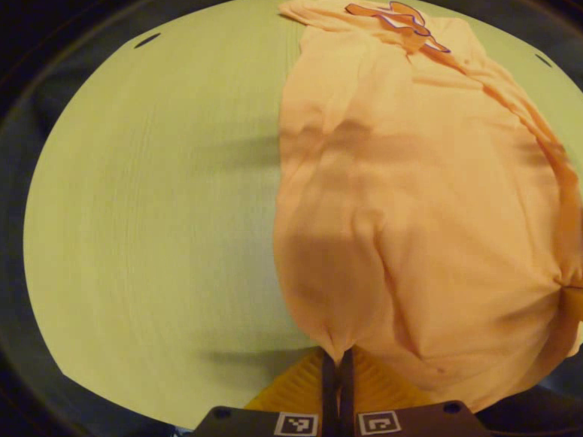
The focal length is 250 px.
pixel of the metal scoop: Metal scoop not visible.
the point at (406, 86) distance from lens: 157 mm.
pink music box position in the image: Can't see any pink music box.
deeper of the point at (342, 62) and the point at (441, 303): The point at (342, 62).
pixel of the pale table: (153, 214)
